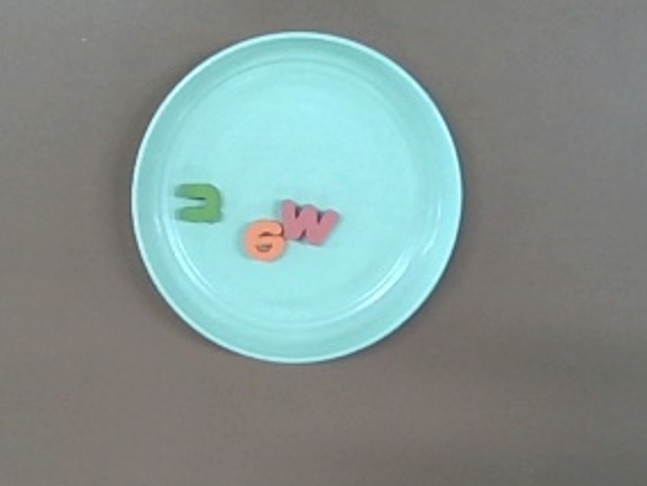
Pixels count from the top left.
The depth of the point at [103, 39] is 537 mm.
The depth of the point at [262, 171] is 552 mm.
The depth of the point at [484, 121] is 562 mm.
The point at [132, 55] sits 539 mm from the camera.
